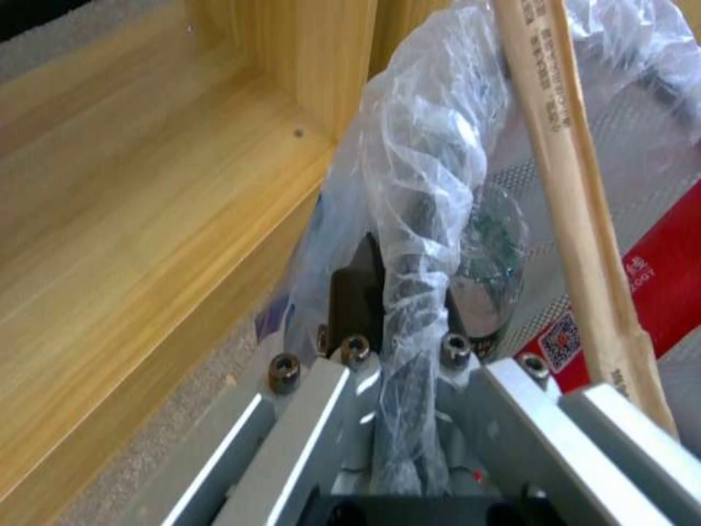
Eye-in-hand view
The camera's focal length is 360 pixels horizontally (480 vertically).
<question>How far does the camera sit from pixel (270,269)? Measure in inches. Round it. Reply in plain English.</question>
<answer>The estimated depth of pixel (270,269) from the camera is 19in.</answer>
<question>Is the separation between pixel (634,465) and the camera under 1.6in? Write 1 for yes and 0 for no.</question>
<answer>0</answer>
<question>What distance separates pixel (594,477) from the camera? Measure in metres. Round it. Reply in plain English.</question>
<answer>The camera is separated from pixel (594,477) by 0.06m.</answer>
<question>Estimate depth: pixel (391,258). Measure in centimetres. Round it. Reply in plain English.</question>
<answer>Seen from the camera, pixel (391,258) lies at a depth of 11cm.</answer>
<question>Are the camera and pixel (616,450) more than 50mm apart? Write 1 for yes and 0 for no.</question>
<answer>1</answer>
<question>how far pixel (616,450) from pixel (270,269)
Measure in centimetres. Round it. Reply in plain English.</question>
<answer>The real-world distance between pixel (616,450) and pixel (270,269) is approximately 43cm.</answer>
